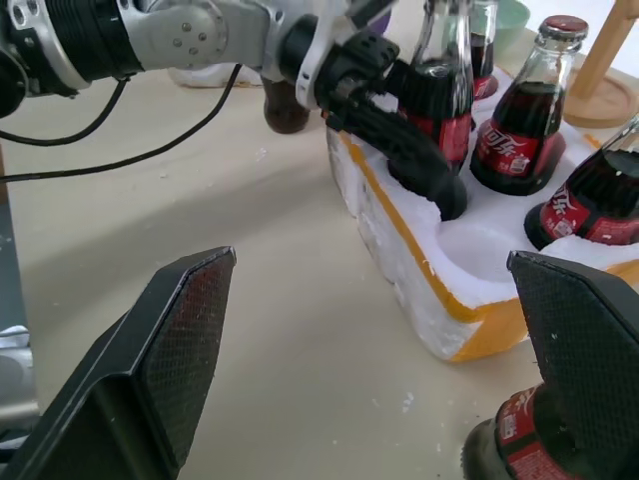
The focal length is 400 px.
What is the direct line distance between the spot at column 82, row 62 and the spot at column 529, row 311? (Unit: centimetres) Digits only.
27.6

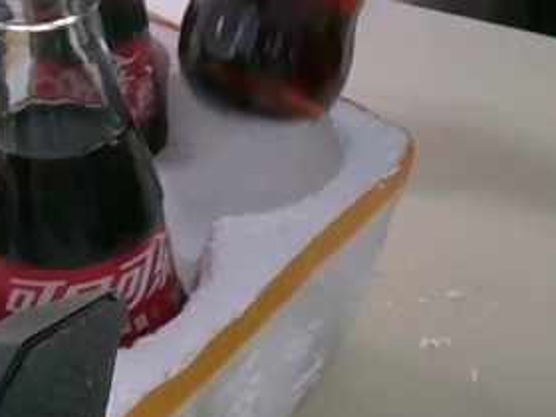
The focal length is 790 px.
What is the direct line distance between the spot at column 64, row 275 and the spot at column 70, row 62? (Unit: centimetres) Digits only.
5.0

